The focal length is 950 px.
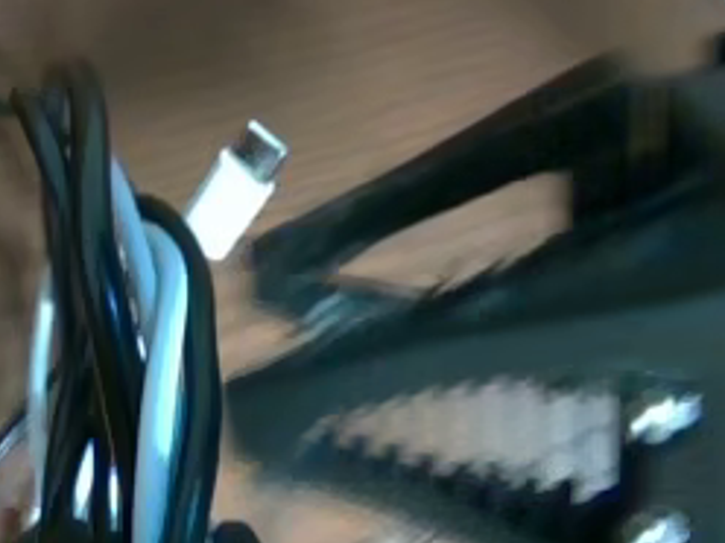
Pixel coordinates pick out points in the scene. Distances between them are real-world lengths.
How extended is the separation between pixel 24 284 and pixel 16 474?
0.05 metres

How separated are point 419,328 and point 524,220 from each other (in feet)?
0.79

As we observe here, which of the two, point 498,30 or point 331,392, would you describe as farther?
point 498,30

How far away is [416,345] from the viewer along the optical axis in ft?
0.43

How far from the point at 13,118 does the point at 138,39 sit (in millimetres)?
45

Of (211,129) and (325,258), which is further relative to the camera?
(211,129)

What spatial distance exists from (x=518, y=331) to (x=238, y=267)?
6.22 inches

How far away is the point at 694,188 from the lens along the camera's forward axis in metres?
0.13

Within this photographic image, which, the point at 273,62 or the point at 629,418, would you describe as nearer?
the point at 629,418

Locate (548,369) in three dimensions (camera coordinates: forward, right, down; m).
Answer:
(0.126, 0.022, 0.012)

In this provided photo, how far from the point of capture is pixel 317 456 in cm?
14.5

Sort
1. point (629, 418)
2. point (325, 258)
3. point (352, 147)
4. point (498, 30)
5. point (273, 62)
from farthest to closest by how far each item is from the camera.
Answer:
point (498, 30), point (352, 147), point (273, 62), point (325, 258), point (629, 418)

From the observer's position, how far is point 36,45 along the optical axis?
9.04 inches

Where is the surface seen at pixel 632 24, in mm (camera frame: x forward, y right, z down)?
(419, 108, -102)

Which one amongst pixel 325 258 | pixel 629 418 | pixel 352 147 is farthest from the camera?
pixel 352 147

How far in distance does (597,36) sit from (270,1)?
0.17 metres

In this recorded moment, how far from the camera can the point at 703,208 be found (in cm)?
12.5

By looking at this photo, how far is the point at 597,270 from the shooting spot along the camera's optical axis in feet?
0.41

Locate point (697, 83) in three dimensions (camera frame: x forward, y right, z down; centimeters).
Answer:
(16.1, 5.1, -3.0)

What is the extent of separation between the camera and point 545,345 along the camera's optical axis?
0.410 feet

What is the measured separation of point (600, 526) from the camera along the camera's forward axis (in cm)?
14.0

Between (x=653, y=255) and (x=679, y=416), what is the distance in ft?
0.07

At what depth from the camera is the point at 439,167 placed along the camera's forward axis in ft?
0.61
